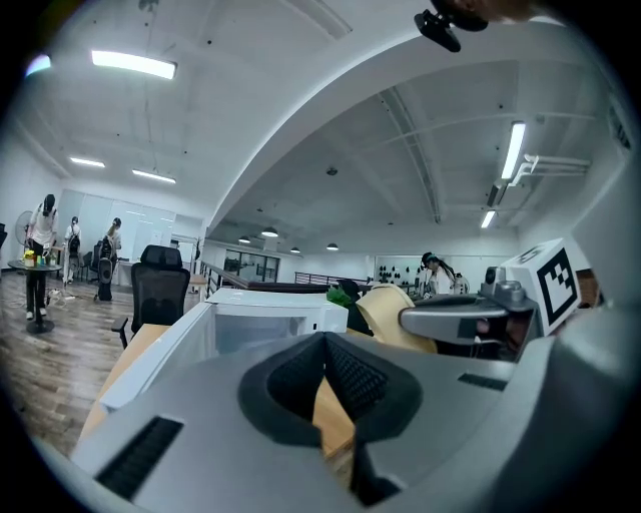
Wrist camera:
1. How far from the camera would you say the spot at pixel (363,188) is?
373.8 cm
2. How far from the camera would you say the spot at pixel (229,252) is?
532.1 cm
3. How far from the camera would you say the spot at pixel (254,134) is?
235.9 cm
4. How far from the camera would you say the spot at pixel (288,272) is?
601.5 cm
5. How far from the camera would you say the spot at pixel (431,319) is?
11.5 cm
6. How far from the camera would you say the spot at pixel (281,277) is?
603.2 cm
